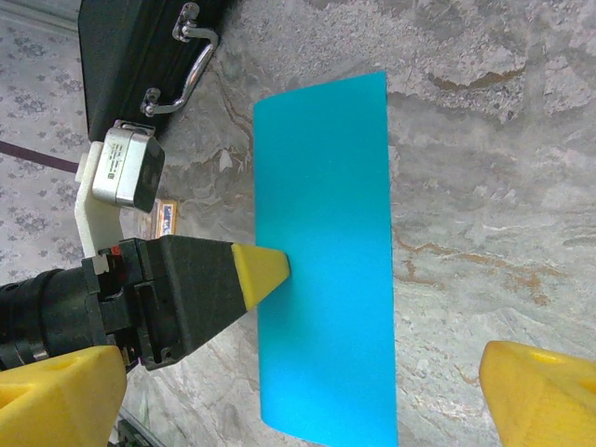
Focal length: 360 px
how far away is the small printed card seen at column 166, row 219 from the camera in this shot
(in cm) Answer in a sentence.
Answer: From the viewpoint of this photo, the small printed card seen at column 166, row 219 is 38.3cm away.
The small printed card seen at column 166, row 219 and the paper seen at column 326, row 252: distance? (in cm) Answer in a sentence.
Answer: The distance of the small printed card seen at column 166, row 219 from the paper seen at column 326, row 252 is about 23.6cm.
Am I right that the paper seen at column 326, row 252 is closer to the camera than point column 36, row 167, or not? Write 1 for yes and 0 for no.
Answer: 1
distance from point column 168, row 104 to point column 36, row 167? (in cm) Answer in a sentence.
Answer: The distance separating point column 168, row 104 and point column 36, row 167 is roughly 49.3cm.
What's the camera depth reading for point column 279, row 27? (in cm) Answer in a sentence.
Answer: From the viewpoint of this photo, point column 279, row 27 is 25.0cm away.
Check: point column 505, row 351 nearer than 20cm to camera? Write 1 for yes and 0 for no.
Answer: 1
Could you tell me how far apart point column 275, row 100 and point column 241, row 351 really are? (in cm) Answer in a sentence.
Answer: Measured point to point, point column 275, row 100 and point column 241, row 351 are 19.3cm apart.
